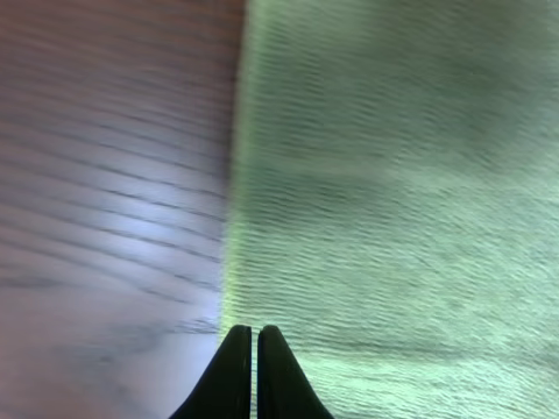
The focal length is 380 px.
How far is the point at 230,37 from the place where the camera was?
0.108m

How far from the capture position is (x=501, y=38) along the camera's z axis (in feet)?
0.364

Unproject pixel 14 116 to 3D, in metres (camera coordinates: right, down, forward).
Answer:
(-0.083, -0.029, 0.112)

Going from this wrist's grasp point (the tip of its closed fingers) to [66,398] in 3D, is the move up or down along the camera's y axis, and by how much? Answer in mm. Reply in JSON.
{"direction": "down", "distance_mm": 42}

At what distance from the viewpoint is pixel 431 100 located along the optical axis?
115 mm

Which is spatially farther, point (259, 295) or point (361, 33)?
point (259, 295)

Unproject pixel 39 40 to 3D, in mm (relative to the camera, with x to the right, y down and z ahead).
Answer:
(-71, -50, 106)

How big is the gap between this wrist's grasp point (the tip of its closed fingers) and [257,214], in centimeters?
4.3

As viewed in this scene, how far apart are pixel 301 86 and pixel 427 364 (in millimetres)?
110

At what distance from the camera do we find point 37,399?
144 mm

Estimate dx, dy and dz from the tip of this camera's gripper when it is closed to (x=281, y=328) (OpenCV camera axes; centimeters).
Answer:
(0.8, 0.9, 4.2)

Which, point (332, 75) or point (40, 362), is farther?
point (40, 362)

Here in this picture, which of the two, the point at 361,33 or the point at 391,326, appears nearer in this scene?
the point at 361,33

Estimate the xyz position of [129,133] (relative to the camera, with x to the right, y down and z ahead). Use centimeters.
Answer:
(-4.7, -2.4, 11.5)

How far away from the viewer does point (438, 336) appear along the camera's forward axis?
0.140 metres

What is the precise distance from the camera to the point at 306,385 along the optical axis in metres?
0.065

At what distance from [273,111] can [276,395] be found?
0.080m

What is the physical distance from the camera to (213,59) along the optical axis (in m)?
0.109

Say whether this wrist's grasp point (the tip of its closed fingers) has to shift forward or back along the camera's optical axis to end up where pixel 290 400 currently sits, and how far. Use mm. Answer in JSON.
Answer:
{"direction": "back", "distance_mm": 36}

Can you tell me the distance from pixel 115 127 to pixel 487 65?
0.367ft

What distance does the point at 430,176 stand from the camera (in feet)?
0.399

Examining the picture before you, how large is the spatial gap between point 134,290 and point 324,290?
67mm

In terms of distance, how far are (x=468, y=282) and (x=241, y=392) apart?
0.329 feet

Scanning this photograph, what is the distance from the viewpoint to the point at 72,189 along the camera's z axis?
119mm

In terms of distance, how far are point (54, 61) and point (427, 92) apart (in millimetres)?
111
